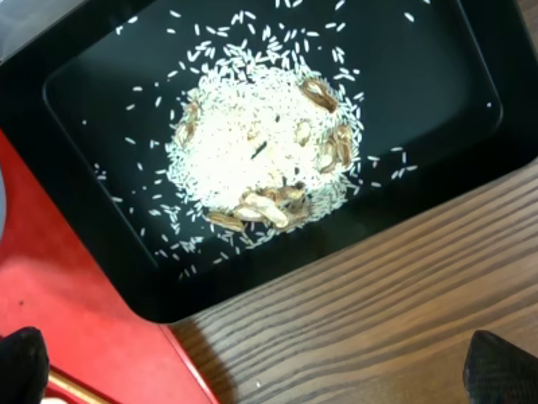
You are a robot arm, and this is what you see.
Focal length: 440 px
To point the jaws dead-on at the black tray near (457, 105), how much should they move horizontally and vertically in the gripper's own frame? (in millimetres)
Right by 118 mm; up by 10 mm.
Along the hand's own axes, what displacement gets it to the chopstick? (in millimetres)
Left by 162 mm; down by 221 mm; forward by 188 mm.
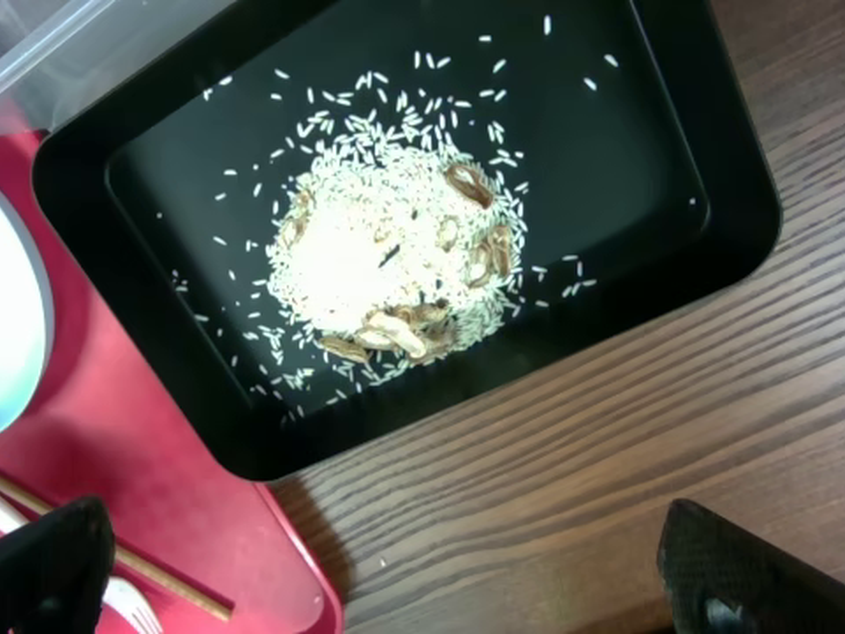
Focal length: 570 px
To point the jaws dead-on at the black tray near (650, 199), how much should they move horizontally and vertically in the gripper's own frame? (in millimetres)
Right by 118 mm; up by 13 mm.
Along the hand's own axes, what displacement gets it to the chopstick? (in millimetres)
Left by 150 mm; down by 225 mm; forward by 186 mm.
